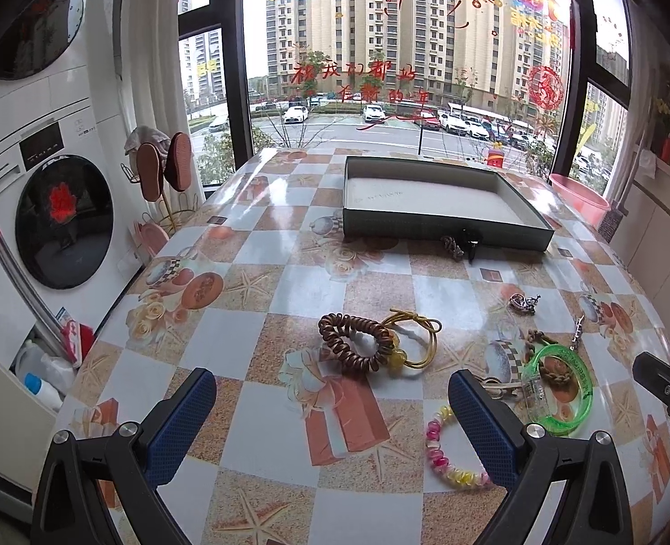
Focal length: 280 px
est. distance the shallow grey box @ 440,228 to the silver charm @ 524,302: 127 millimeters.
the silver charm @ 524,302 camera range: 232 millimeters.
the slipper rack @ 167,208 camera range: 1136 millimeters.
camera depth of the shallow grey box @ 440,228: 303 millimeters.
